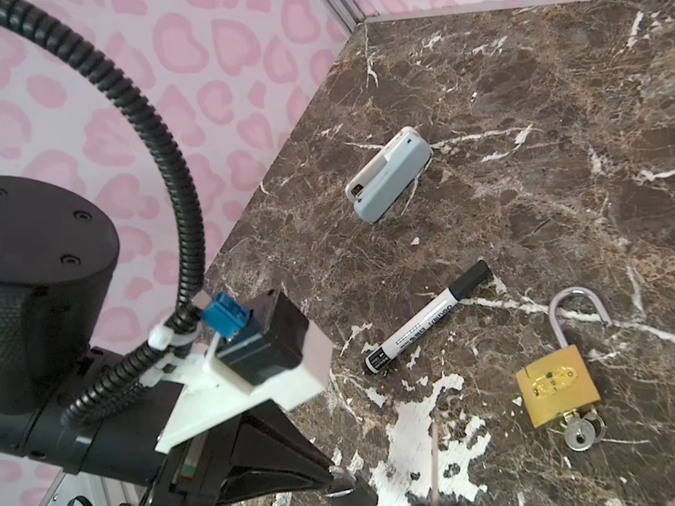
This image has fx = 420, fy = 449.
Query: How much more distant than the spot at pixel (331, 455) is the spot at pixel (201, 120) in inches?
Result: Approximately 13.7 inches.
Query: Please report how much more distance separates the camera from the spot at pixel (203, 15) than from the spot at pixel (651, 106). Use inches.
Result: The gap is 15.6 inches.
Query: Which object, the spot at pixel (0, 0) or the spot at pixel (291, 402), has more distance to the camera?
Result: The spot at pixel (291, 402) is more distant.
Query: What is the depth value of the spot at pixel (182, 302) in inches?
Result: It's 7.7 inches away.
